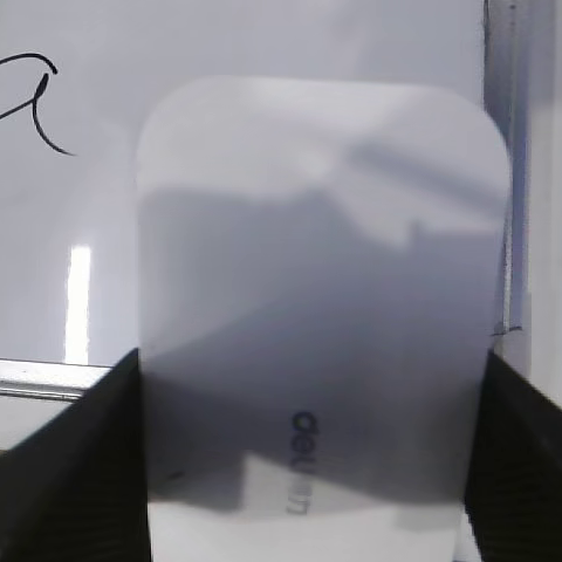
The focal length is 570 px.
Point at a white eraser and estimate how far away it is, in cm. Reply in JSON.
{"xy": [319, 293], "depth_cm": 9.9}
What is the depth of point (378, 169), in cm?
9.5
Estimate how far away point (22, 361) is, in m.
0.30
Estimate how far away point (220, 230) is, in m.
0.10
